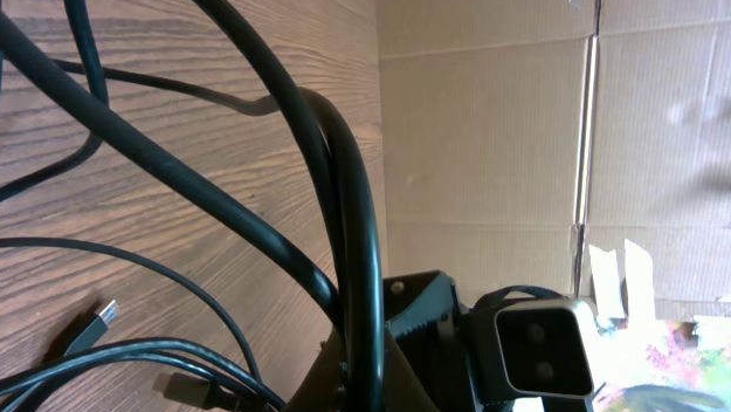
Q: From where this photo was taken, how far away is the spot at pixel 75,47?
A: roughly 8.6 in
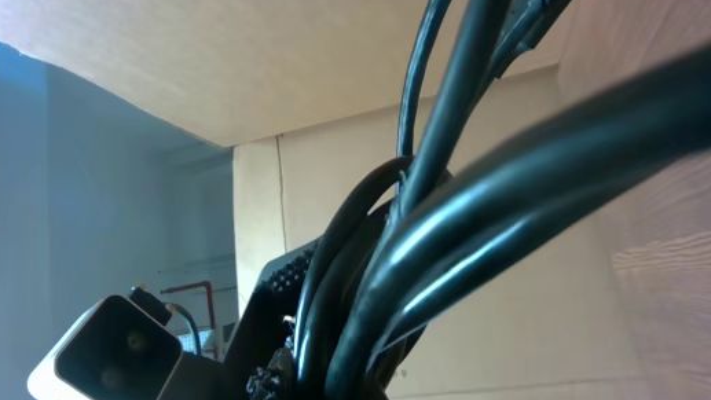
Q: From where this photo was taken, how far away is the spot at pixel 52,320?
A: roughly 83.0 in
